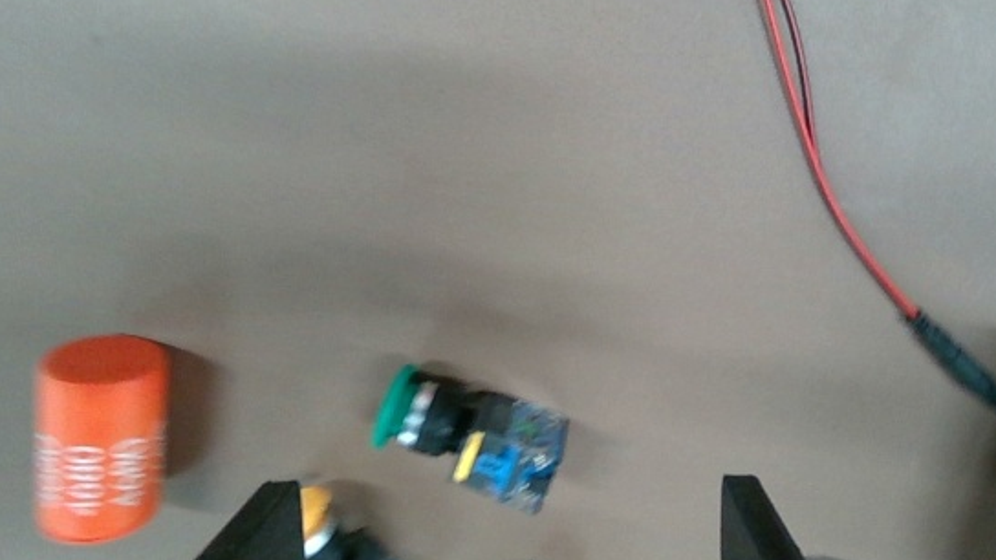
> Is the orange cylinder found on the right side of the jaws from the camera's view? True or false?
false
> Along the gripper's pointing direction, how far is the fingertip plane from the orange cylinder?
128 mm
